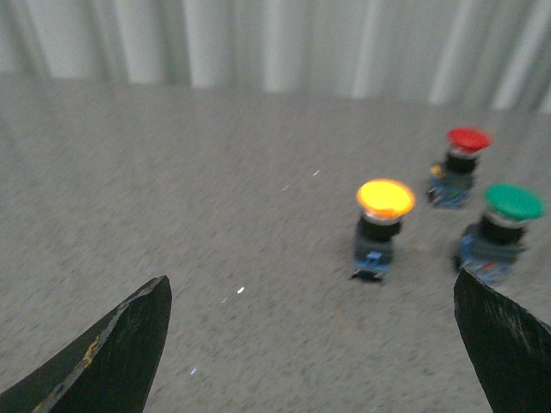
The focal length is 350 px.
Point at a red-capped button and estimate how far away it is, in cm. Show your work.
Position in the image: (469, 139)
Edge pixels: (449, 140), (490, 140)
Span in the image = 490 - 449 = 41 px
Actual span ≈ 3.6 cm
Distance = focal length * actual span / span in the image = 350 * 3.6 / 41 = 30.7 cm
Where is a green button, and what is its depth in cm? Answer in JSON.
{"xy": [513, 201], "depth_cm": 23.8}
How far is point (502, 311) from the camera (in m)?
0.080
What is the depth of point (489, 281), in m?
0.274
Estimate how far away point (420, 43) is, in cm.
58.2
